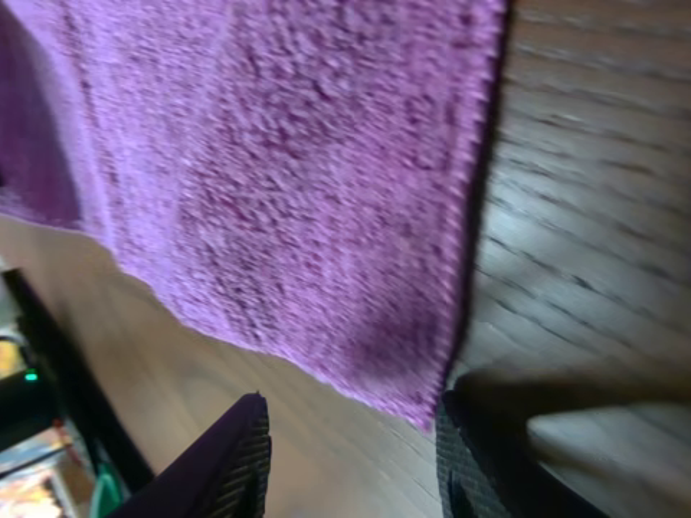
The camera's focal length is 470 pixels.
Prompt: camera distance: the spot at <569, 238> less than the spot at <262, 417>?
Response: yes

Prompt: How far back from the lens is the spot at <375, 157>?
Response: roughly 8.3 cm

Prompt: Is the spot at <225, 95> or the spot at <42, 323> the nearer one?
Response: the spot at <225, 95>

